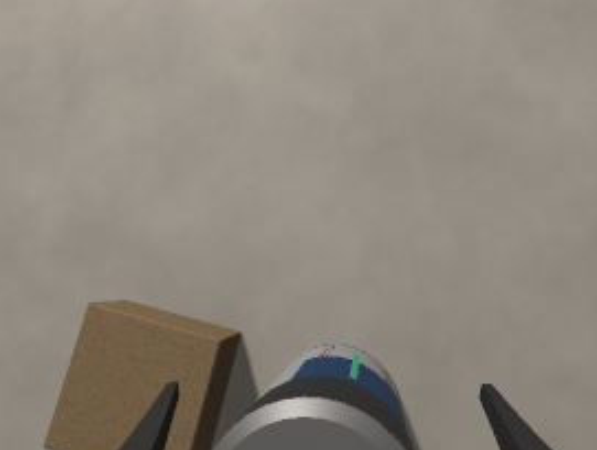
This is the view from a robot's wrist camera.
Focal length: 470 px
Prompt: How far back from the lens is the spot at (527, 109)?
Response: around 25 cm

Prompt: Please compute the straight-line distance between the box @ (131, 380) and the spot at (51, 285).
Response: around 9 cm

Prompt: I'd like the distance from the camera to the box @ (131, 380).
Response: around 23 cm

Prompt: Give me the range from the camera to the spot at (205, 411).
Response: around 23 cm

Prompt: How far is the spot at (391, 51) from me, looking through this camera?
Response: around 27 cm

